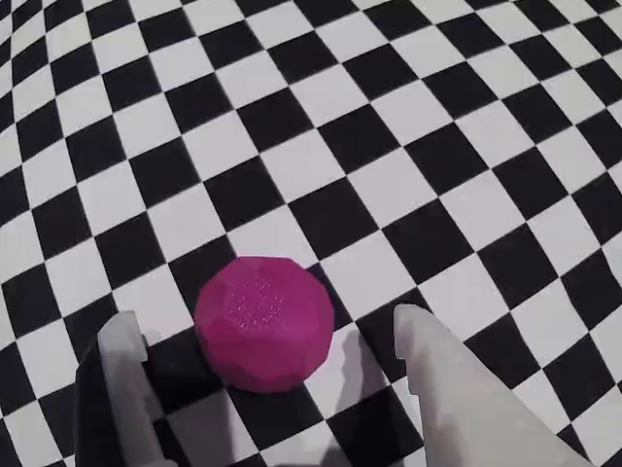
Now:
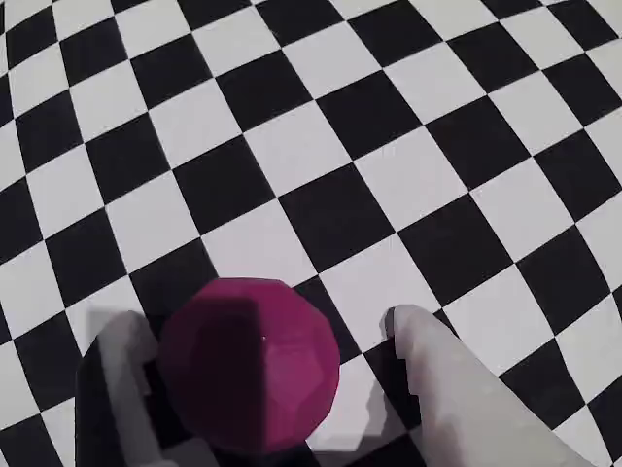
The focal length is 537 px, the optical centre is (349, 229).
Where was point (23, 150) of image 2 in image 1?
[74, 163]
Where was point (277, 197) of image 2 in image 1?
[287, 204]
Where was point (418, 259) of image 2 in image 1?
[397, 249]
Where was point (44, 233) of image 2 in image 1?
[93, 231]
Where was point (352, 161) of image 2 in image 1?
[345, 175]
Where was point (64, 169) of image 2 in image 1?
[111, 180]
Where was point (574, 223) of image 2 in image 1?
[525, 221]
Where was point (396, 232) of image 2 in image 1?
[380, 228]
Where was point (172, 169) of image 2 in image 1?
[203, 182]
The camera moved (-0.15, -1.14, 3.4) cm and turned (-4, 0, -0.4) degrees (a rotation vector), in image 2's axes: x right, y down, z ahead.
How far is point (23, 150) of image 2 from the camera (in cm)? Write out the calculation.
Same point in image 1: (74, 163)
Lens distortion: too large to triangulate
Depth ≈ 12.2 cm
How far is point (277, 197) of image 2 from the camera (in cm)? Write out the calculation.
Same point in image 1: (287, 204)
Lens distortion: small
Corrected for the turn = (287, 204) rotated by (4, 0, 0.4) degrees = (287, 166)
Disparity in y = 166 − 197 = -31 px
Pixels from centre = 166 − 229 = -63 px
Depth = (focal length × move down − pixels from centre × move ahead) ÷ disparity = (537 × (-1.14) − (-63) × 3.4) ÷ (-31) = (-612.18 − (-214.2)) ÷ (-31) = -397.98 ÷ (-31) = 12.8 cm
